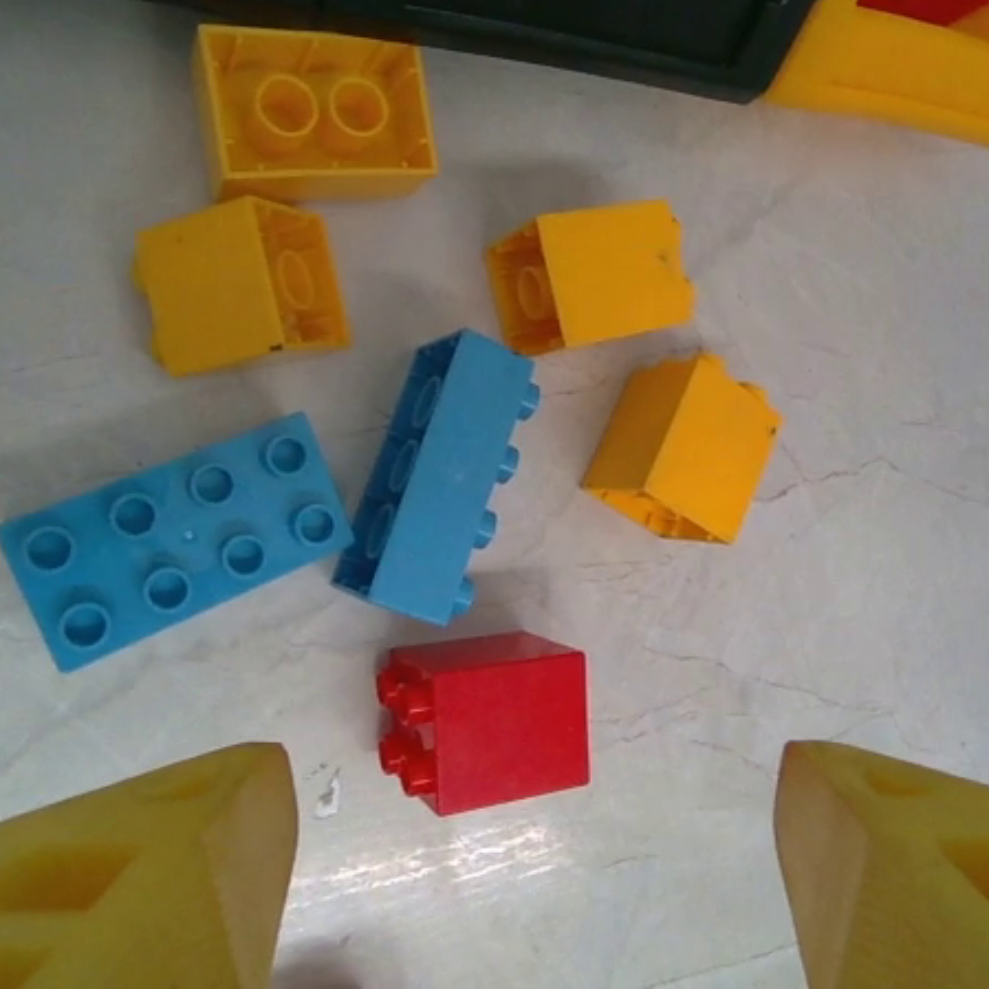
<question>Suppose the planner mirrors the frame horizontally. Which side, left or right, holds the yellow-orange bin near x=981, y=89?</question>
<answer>Left.</answer>
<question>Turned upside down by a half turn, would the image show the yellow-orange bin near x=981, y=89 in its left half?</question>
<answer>Yes.</answer>
